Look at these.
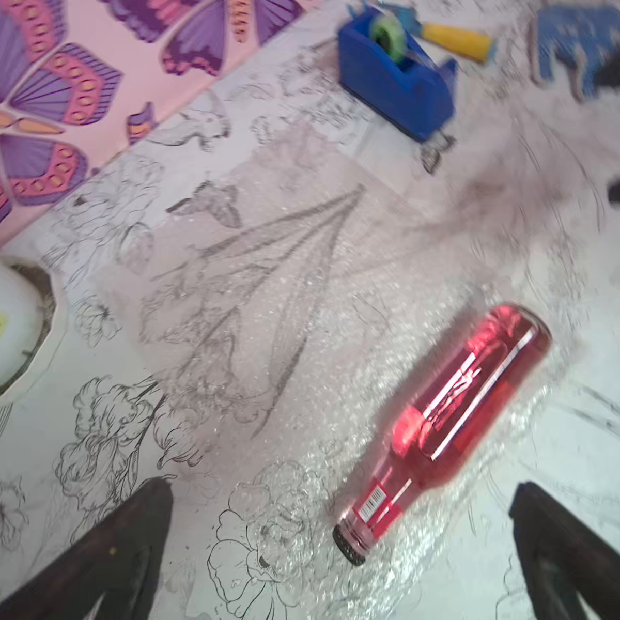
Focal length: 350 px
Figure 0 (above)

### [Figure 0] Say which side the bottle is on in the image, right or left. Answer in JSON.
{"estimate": "right"}

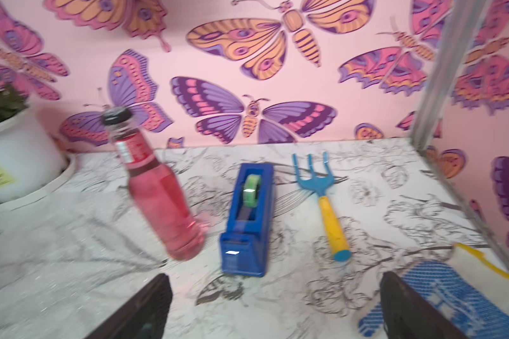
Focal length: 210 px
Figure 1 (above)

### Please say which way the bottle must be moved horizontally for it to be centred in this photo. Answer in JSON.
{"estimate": "right"}

